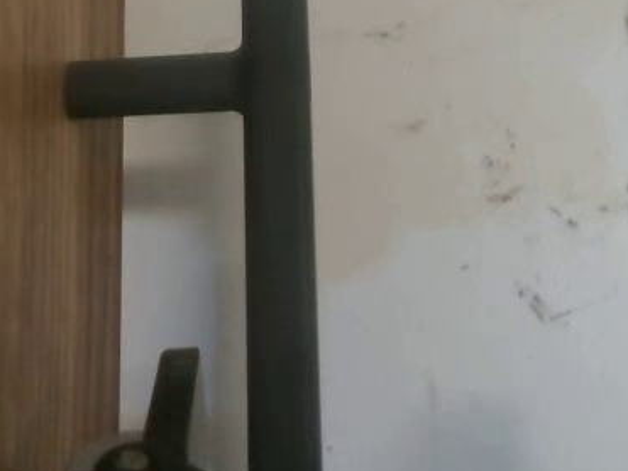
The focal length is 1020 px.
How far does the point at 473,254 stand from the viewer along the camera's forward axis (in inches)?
11.09

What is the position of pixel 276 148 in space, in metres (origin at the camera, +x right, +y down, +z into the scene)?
(-0.008, -0.019, 0.222)

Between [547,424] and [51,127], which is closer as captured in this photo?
[51,127]

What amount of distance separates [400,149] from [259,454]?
109mm

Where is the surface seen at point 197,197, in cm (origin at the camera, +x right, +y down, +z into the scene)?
(-3.3, -1.1, 29.1)

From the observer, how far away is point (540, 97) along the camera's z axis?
0.288 meters

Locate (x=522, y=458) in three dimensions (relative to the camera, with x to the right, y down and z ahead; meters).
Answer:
(0.053, 0.057, 0.271)

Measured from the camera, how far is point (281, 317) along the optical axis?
215mm

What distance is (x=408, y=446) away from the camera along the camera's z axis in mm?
274

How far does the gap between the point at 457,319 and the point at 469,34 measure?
0.081 m

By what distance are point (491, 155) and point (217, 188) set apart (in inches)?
3.03

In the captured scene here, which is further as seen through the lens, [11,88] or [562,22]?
[562,22]

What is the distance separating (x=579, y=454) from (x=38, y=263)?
5.82 inches

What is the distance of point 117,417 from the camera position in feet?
0.904

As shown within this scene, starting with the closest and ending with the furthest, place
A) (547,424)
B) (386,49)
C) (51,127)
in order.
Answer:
(51,127) → (547,424) → (386,49)

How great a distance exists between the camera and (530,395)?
27.4 cm

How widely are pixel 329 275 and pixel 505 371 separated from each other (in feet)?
0.172

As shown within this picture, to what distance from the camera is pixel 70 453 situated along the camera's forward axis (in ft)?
0.744

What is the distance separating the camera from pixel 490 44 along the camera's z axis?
292mm

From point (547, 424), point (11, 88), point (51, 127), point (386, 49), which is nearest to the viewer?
point (11, 88)

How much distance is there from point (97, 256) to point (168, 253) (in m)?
0.035

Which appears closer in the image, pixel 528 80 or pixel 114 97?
pixel 114 97

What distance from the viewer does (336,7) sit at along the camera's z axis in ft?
0.978
